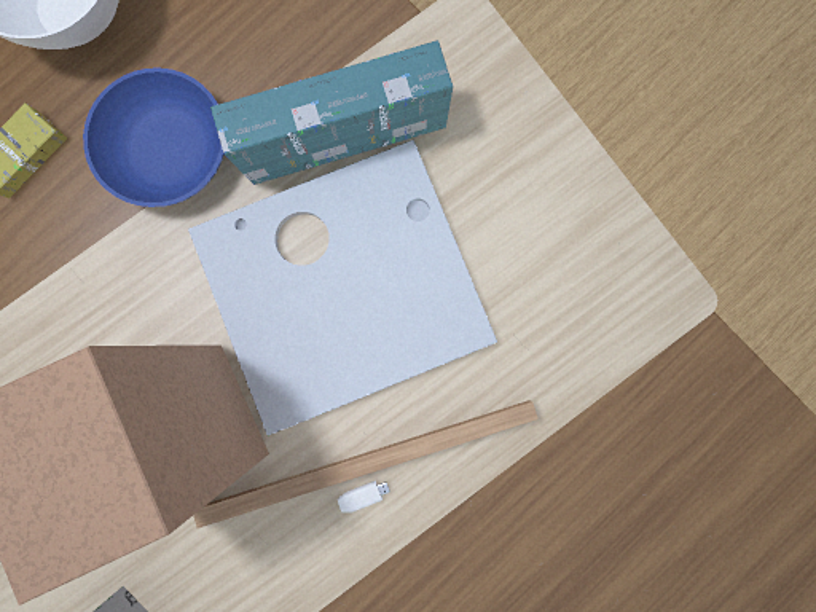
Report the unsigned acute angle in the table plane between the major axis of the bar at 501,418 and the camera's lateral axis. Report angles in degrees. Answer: 18 deg
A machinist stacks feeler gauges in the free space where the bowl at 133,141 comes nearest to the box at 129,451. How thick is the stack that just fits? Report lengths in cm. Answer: 10.2 centimetres
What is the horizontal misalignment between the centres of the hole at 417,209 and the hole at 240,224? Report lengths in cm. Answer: 13.0 centimetres
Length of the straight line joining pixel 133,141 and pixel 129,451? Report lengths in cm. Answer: 27.0 centimetres
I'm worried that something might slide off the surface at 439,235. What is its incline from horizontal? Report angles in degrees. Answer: 0 deg
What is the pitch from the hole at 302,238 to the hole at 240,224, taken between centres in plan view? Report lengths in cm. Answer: 4.6 centimetres
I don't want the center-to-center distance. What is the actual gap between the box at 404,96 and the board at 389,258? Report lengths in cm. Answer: 0.4 centimetres
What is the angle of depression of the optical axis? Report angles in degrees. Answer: 86 deg
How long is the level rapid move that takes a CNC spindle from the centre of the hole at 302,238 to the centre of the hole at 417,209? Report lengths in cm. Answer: 8.7 centimetres
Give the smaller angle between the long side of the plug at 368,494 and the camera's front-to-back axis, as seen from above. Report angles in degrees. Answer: 68 deg
